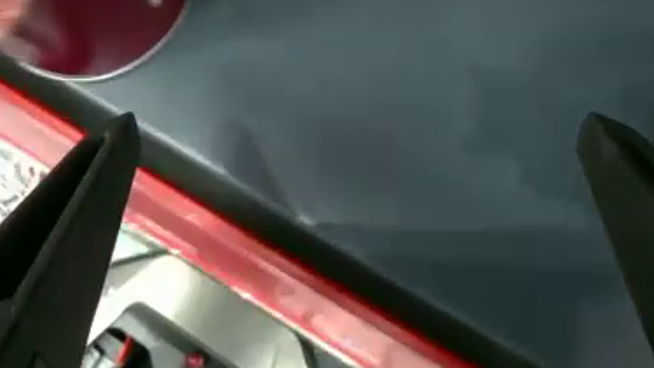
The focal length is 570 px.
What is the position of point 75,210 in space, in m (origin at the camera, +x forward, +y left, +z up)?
(0.094, 0.041, -0.004)

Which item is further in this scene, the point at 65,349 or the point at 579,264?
the point at 579,264

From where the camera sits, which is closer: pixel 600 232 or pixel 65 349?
pixel 65 349

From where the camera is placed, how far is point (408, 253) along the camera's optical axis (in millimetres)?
156

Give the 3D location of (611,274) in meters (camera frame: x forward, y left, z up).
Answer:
(0.151, -0.072, -0.023)

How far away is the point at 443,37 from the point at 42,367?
127mm

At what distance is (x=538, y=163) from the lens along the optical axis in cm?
15.5

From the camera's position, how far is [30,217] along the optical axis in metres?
0.091

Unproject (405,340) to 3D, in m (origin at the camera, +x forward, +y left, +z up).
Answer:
(0.155, -0.020, -0.041)

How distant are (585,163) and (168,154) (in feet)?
0.361

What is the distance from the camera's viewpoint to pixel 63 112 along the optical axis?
0.172m

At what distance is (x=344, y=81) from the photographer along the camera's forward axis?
161 millimetres

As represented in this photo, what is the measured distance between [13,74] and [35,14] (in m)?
0.054

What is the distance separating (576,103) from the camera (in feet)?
0.511

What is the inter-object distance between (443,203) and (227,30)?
0.080 meters

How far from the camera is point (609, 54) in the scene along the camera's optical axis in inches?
6.18

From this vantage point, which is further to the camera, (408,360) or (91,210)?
(408,360)

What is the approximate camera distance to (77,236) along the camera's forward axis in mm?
94

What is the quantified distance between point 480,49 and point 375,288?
0.236ft

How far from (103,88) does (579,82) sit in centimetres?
13.7

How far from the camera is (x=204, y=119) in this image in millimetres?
163
